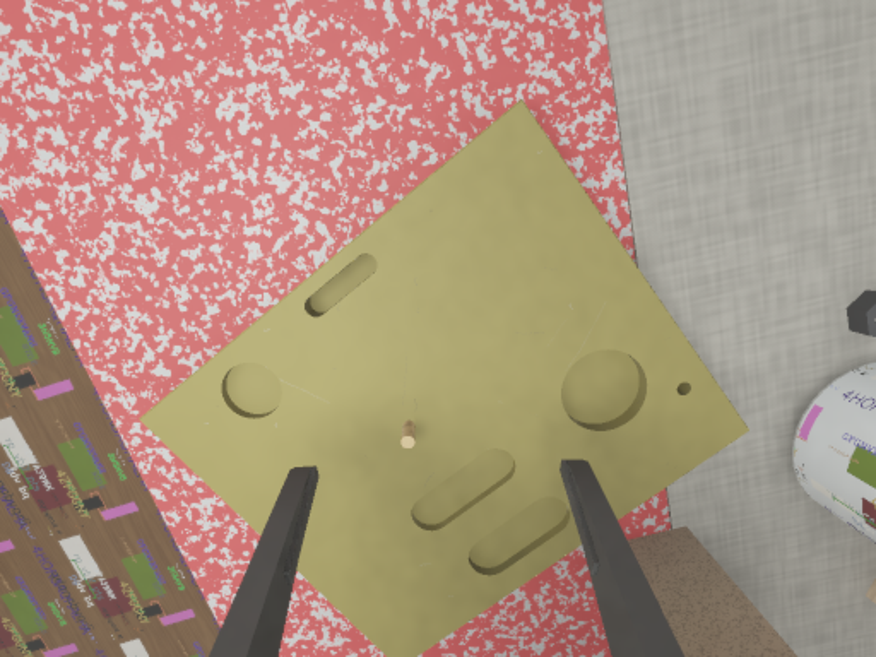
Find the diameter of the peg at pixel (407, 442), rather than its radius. About 0.5 cm
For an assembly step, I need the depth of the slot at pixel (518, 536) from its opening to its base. About 0.4 cm
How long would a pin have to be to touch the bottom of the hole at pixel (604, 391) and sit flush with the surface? About 0.6 cm
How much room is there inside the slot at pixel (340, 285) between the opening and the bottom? About 0.8 cm
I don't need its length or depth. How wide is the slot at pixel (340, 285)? About 0.7 cm
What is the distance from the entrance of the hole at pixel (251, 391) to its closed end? About 0.4 cm
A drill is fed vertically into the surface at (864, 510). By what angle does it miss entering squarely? About 89 deg
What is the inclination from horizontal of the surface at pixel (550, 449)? About 0 deg
